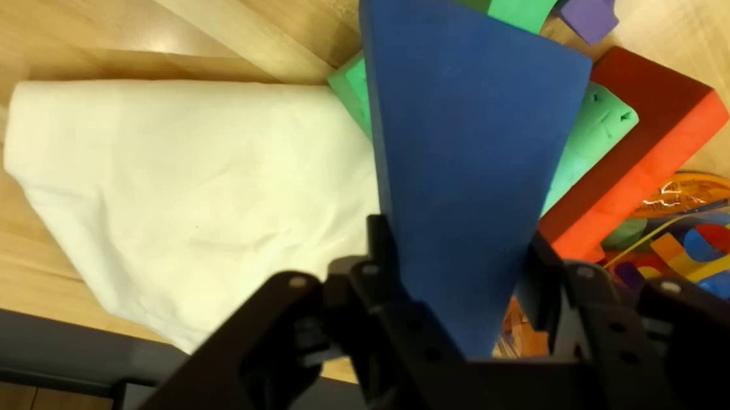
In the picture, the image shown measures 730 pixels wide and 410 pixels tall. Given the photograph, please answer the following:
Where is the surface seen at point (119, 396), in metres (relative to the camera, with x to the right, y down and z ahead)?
(-1.266, 0.991, 2.467)

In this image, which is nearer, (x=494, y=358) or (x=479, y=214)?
(x=494, y=358)

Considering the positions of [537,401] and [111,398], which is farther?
[111,398]

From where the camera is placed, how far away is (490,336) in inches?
6.03

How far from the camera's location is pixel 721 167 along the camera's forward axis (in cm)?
43.0

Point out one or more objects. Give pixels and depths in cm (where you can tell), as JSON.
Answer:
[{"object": "purple arched block", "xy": [590, 14], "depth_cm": 24.6}, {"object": "red bridge-shaped block", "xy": [645, 149], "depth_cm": 27.5}, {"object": "clear plastic bag", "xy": [684, 196]}, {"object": "crumpled white cloth", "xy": [196, 207], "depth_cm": 29.2}, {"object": "light green cylinder", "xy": [587, 144], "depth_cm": 27.1}]

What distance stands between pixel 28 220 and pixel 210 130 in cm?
15.6

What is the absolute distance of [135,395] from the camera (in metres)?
2.496

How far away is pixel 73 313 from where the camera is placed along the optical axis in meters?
0.400

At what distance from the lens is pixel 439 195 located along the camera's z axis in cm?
14.1

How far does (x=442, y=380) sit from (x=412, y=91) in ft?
0.278

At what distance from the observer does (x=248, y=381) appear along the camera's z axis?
87mm

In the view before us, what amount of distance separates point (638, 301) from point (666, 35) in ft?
0.888

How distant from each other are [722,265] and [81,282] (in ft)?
1.629

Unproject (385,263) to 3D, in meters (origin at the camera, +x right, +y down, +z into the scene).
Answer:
(0.006, 0.016, 0.130)

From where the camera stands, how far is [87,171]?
262 millimetres

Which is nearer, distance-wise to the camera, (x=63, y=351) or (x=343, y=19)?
(x=343, y=19)

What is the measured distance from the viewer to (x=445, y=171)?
0.141m
